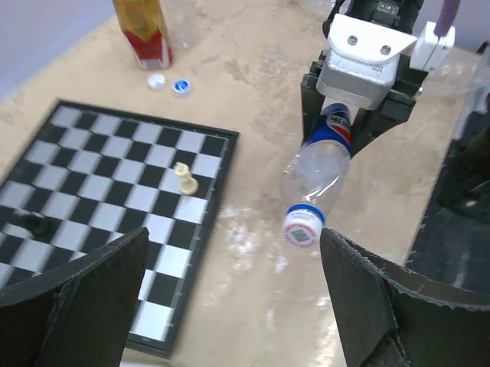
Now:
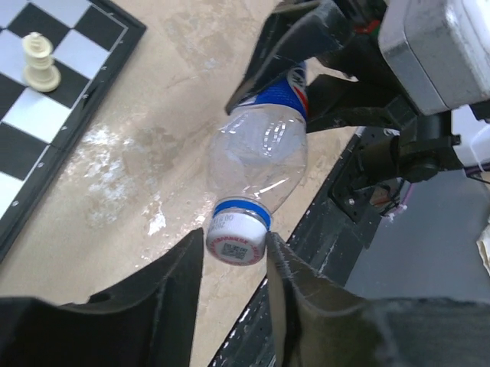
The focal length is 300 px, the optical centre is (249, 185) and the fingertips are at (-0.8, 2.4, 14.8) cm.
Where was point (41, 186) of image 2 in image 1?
[201, 252]
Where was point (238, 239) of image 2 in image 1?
[297, 225]
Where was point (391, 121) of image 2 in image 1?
[396, 119]
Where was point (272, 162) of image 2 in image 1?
[322, 178]
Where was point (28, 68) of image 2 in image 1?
[180, 183]
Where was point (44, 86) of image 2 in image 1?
[190, 190]
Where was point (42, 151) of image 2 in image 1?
[195, 229]
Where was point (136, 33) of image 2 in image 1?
[233, 139]
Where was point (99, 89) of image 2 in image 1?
[220, 182]
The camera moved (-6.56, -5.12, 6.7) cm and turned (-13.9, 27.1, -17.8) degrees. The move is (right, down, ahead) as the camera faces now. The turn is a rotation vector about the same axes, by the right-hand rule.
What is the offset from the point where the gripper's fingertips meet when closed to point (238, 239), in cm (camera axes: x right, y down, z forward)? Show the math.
Match in image 1: (297, 225)
Lens distortion: small
Without the rotation = (297, 225) rotated by (13.9, -27.1, 17.8) degrees = (150, 142)
Parallax in y = 142 − 239 = -97 px
Pixels from centre = 142 − 185 = -43 px
Depth = (focal length × move down − pixels from centre × move ahead) ÷ parallax = (300 × (-5.12) − (-43) × 6.7) ÷ (-97) = (-1536 − (-288.1)) ÷ (-97) = -1247.9 ÷ (-97) = 12.9 cm
Right of the camera = (x − centre x) × depth ÷ focal length = (238 − 249) × 12.9 ÷ 300 = -0.5 cm
Down from the camera = (y − centre y) × depth ÷ focal length = (239 − 185) × 12.9 ÷ 300 = 2.3 cm
Offset = (right, down, depth) − fingertips = (-0.5, 2.3, 12.9) − (-0.8, 2.4, 14.8) = (0.3, -0.1, -1.9) cm
Between the fingers? maybe
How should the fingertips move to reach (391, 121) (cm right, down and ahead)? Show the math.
Match in image 1: (396, 119)
Lens distortion: small
Without the rotation = (396, 119) rotated by (13.9, -27.1, 17.8) degrees = (272, 76)
Parallax in x = 272 − 391 = -119 px
Pixels from centre = 272 − 249 = 23 px
Depth = (focal length × move right − pixels from centre × move ahead) ÷ parallax = (300 × (-6.56) − 23 × 6.7) ÷ (-119) = (-1968 − 154.1) ÷ (-119) = -2122.1 ÷ (-119) = 17.8 cm
Right of the camera = (x − centre x) × depth ÷ focal length = (391 − 249) × 17.8 ÷ 300 = 8.4 cm
Down from the camera = (y − centre y) × depth ÷ focal length = (121 − 185) × 17.8 ÷ 300 = -3.8 cm
Offset = (right, down, depth) − fingertips = (8.4, -3.8, 17.8) − (-0.8, 2.4, 14.8) = (9.2, -6.2, 3.0) cm
Between the fingers? no
